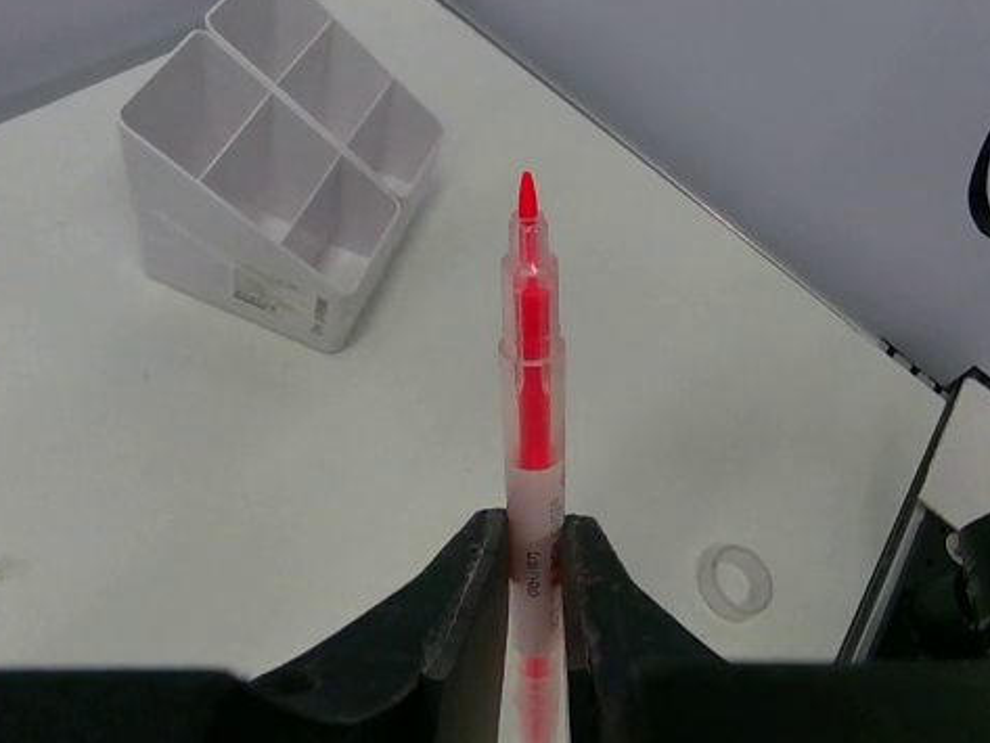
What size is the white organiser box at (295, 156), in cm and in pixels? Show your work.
Physical span: about 21.5 cm
Endpoints: (178, 287), (377, 66)
Apparent span = sqrt((377 - 178)^2 + (287 - 66)^2) = 297 px
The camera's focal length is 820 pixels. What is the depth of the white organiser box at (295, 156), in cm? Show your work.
Distance = focal length * physical span / apparent span = 820 * 21.5 / 297 = 59.4 cm
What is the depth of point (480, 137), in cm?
72.8
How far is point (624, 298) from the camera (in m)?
0.692
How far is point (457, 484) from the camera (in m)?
0.552
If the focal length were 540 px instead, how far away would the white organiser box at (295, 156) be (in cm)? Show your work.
Distance = focal length * physical span / apparent span = 540 * 21.5 / 297 = 39.1 cm
